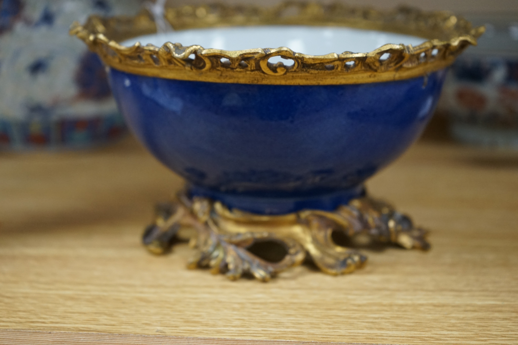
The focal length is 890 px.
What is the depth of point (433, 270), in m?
0.565
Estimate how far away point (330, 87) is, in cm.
50.5
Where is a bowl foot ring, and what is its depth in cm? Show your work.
Location: (287, 232)
Opposite edges: (142, 238), (426, 236)
Size in the image = √((426 - 142)² + (238 - 236)²) = 284 px
Physical size ≈ 18.1 cm
Distance from the camera = focal length × physical size / size in the image = 890 × 18.1 / 284 = 56.7 cm
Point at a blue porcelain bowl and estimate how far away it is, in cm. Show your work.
Location: (277, 103)
Opposite edges: (118, 103), (435, 103)
Size in the image = 435 - 118 = 317 px
Physical size ≈ 18.7 cm
Distance from the camera = focal length × physical size / size in the image = 890 × 18.7 / 317 = 52.5 cm
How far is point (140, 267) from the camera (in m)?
0.569
